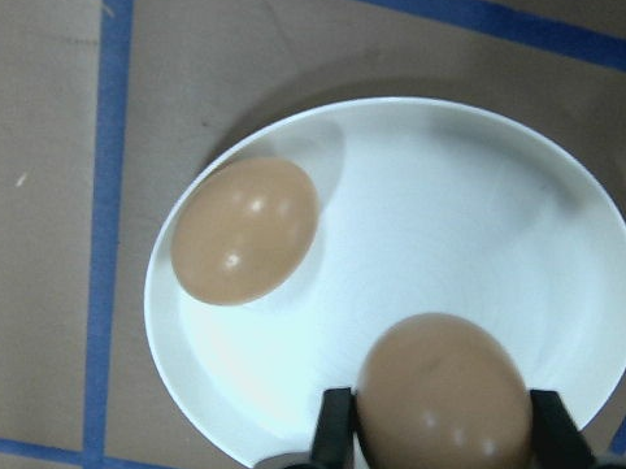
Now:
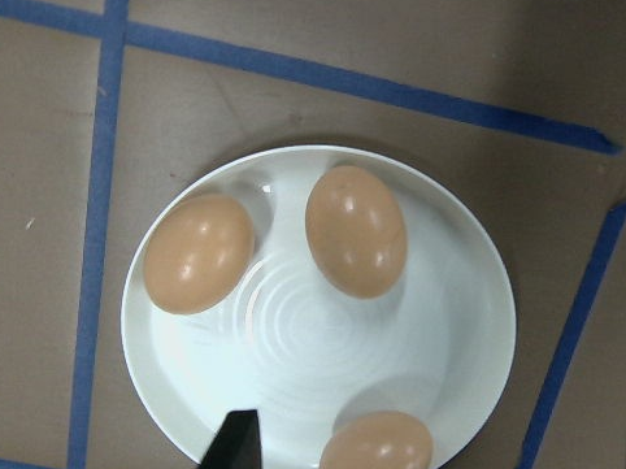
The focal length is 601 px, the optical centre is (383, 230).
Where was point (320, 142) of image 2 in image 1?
[406, 91]
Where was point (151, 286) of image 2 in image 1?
[183, 270]
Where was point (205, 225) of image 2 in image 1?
[258, 200]
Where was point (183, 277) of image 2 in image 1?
[229, 266]
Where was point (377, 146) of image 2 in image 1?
[478, 93]
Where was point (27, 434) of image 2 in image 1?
[38, 416]
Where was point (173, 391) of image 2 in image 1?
[208, 379]
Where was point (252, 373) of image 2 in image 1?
[303, 361]
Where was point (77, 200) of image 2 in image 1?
[81, 153]
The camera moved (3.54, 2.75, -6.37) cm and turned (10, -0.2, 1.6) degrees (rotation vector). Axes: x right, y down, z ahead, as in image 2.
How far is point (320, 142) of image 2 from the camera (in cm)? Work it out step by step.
In image 1: (406, 91)
Lens distortion: small
With the camera's turn undone = (406, 91) rotated by (-10, 0.2, -1.6) degrees = (405, 198)
Disparity in x = 405 - 320 = 85 px
Pixels from centre = 405 - 383 = 22 px
Depth = (focal length * move right - pixels from centre * move ahead) / disparity = (601 * 3.54 - 22 * (-6.37)) / 85 = (2127.54 - (-140.14)) / 85 = 2267.68 / 85 = 26.7 cm
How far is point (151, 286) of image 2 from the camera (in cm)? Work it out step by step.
In image 1: (183, 270)
Lens distortion: small
With the camera's turn undone = (183, 270) rotated by (-10, 0.2, -1.6) degrees = (182, 383)
Disparity in y = 383 - 286 = 97 px
Pixels from centre = 383 - 230 = 153 px
Depth = (focal length * move down - pixels from centre * move ahead) / disparity = (601 * 2.75 - 153 * (-6.37)) / 97 = (1652.75 - (-974.61)) / 97 = 2627.36 / 97 = 27.1 cm
